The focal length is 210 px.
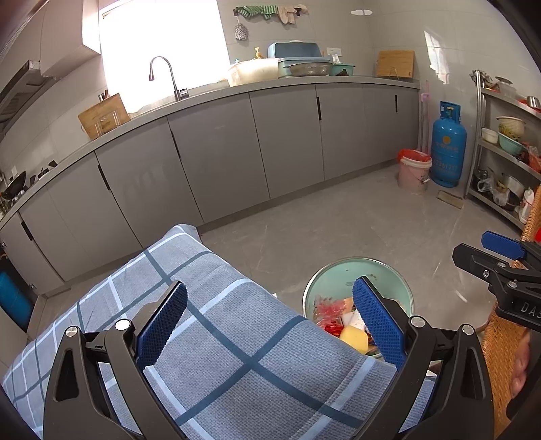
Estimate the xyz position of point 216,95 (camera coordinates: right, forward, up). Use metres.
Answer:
(-0.248, 0.859, 0.609)

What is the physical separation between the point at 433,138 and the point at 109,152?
2.12m

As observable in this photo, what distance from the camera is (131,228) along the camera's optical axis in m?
1.03

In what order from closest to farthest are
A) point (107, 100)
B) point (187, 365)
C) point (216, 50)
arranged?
1. point (187, 365)
2. point (107, 100)
3. point (216, 50)

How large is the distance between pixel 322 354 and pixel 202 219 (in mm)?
1099

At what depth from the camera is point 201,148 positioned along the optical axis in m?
0.98

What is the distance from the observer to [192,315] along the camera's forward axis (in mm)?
257

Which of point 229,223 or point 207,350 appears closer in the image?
point 207,350

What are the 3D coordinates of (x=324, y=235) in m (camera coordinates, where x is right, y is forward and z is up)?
(0.294, 1.070, -0.071)

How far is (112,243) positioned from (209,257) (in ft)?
3.50

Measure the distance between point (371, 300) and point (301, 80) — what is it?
1.20m

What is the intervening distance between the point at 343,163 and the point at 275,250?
0.81m

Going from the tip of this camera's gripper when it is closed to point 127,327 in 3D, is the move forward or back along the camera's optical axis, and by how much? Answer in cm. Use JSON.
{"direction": "back", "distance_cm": 7.1}

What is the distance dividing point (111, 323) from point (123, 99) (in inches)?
60.44

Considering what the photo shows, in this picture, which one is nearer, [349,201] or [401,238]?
[401,238]

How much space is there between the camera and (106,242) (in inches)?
38.82

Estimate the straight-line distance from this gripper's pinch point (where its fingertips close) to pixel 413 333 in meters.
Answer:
0.09

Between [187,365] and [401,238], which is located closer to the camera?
[187,365]

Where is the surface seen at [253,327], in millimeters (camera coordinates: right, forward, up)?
(-18, 233, -129)

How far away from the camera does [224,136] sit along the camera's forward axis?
3.256 feet

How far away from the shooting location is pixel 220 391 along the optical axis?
0.553 feet

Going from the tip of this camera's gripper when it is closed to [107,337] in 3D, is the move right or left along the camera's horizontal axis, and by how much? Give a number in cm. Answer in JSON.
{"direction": "left", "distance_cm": 6.0}

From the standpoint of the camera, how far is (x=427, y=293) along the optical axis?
2.140ft

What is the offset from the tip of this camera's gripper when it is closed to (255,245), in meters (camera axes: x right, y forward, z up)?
(-0.066, 0.969, -0.088)

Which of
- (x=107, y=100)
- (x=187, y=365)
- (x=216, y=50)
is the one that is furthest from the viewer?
(x=216, y=50)

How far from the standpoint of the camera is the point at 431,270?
0.73m

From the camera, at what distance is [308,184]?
134.5 cm
